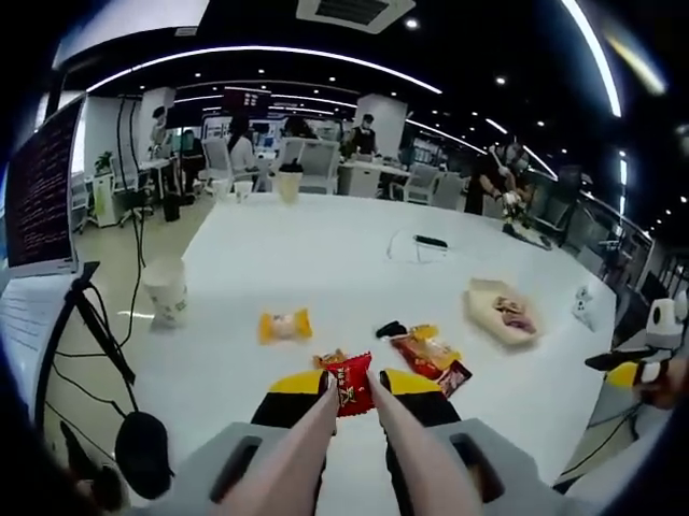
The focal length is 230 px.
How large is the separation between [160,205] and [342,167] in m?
2.777

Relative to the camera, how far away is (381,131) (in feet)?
15.694

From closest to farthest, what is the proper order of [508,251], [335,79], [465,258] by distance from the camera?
[465,258]
[508,251]
[335,79]

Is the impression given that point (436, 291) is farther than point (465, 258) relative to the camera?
No

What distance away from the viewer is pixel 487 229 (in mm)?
1079

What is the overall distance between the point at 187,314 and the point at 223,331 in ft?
0.218

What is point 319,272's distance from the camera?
1.468 ft

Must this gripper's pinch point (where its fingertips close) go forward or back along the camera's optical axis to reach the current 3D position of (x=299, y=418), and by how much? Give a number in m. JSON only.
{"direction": "back", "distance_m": 0.062}

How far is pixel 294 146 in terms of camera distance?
4.936 ft

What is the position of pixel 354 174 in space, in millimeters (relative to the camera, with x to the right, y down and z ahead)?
(60, -1138, 2737)

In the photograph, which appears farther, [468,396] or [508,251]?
[508,251]

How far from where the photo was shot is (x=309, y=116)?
4428mm

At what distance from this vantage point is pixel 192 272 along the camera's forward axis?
367 millimetres

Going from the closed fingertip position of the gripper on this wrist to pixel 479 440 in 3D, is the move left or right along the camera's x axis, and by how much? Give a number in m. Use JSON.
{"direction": "right", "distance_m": 0.039}

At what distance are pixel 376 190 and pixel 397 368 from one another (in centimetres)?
289.8

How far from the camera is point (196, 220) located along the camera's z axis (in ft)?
7.702

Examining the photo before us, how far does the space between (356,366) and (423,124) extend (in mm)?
5894

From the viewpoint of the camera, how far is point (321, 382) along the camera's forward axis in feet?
0.298

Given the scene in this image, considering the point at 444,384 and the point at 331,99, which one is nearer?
the point at 444,384

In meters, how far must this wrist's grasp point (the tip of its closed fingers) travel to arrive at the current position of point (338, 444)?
0.142

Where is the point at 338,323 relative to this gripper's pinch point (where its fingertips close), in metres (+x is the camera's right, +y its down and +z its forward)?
(-0.015, 0.038, 0.213)

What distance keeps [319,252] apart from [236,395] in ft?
1.207

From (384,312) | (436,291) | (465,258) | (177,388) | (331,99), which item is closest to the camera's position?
(177,388)

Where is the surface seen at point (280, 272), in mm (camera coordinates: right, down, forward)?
(-134, 16, 425)

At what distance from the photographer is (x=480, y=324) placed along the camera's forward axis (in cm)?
38.1

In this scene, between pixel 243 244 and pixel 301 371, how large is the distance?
35.7 centimetres

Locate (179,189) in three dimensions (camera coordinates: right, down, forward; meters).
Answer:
(-2.656, -1.162, 2.671)
